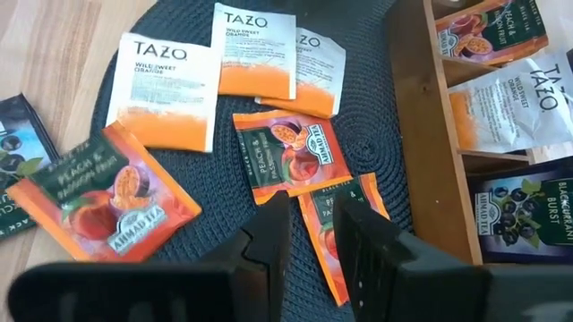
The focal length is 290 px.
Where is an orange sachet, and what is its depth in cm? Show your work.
Position in the image: (106, 200)
Opposite edges: (62, 156), (152, 252)
Size in pixels = √((152 - 62)² + (252 - 156)²) = 132 px
Actual size ≈ 7.5 cm
Distance from the camera = focal length × actual size / size in pixels = 290 × 7.5 / 132 = 16.5 cm
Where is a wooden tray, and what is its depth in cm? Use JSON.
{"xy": [426, 72], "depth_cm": 22.6}
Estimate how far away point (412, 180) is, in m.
0.228
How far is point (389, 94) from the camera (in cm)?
25.9
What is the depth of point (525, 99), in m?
0.210
